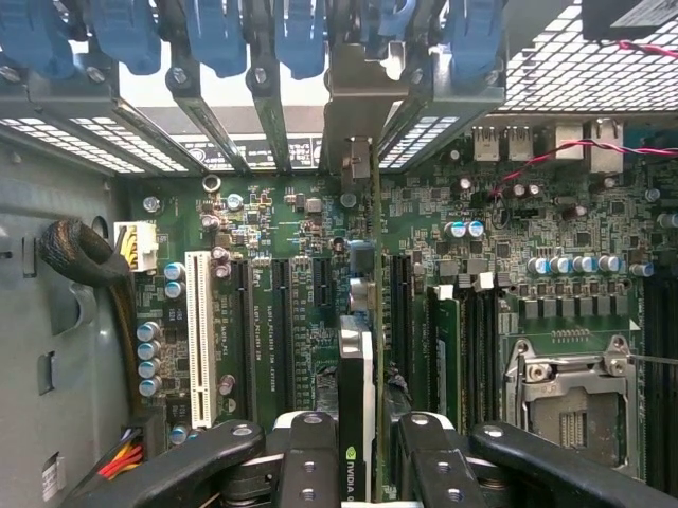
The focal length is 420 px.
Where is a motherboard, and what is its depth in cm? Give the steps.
Position in the image: (512, 280)
Edge pixels: (136, 277), (644, 313)
Size in the image = sqrt((644 - 136)^2 + (313 - 277)^2) = 509 px
Real size ≈ 27.6 cm
Distance = focal length * real size / size in the image = 420 * 27.6 / 509 = 22.8 cm
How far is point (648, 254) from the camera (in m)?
0.231
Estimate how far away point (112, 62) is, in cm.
10.3
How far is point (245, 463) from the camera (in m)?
0.090
